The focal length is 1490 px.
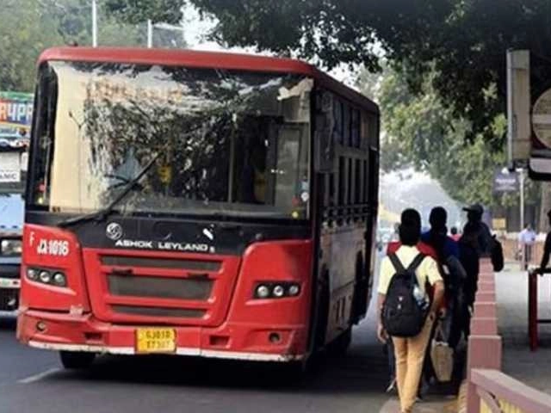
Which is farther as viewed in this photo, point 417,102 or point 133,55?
point 417,102

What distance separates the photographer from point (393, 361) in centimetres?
1367

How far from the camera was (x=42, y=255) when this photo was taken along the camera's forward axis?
46.7 ft

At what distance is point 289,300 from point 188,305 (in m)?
0.95

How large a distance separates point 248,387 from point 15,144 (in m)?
6.55

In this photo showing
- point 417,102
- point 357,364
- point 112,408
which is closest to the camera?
point 112,408

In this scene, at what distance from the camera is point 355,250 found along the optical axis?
18671 millimetres

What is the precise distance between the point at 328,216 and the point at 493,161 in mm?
43743

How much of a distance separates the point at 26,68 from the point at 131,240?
4076 cm

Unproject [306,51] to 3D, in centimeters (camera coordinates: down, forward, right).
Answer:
(-215, 2063, 44)

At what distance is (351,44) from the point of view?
20735 mm

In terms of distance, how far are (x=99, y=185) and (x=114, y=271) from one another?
0.84 metres

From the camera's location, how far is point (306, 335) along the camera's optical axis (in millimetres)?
14208

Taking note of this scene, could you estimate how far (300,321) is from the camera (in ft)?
46.2

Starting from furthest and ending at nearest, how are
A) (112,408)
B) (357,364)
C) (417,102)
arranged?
(417,102)
(357,364)
(112,408)

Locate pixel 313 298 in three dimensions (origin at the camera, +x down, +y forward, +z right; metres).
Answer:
(0.90, 14.53, 0.37)

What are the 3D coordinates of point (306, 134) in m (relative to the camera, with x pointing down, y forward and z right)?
(-0.68, 14.15, 0.30)

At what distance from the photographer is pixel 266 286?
13961 mm

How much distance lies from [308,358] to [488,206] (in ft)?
184

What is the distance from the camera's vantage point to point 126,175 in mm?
14240

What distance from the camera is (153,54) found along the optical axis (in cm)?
1430

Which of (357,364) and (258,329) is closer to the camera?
(258,329)

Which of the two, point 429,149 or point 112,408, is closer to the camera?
point 112,408
